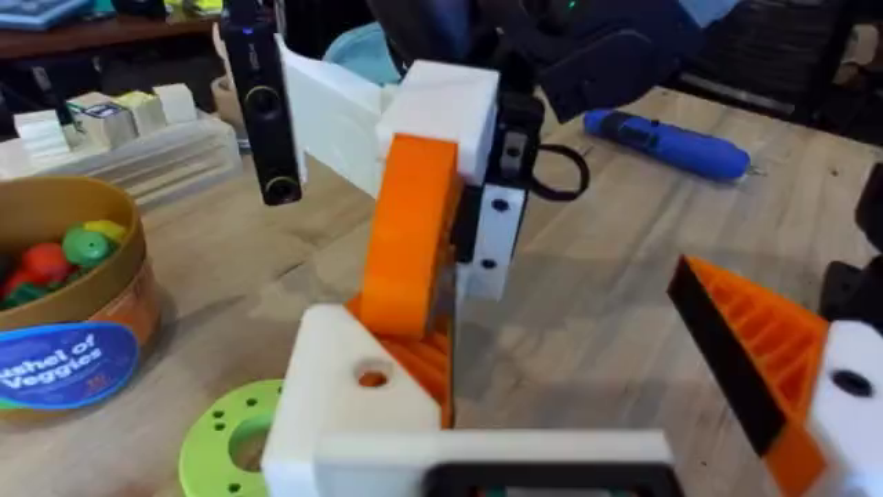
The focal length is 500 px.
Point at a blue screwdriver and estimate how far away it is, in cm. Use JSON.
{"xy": [668, 145], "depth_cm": 62.0}
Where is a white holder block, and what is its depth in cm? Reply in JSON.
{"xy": [358, 401], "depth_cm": 15.6}
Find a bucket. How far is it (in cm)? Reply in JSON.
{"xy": [69, 318], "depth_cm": 26.3}
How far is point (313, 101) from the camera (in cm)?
26.1
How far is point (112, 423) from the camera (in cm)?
30.6
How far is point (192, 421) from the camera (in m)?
0.311
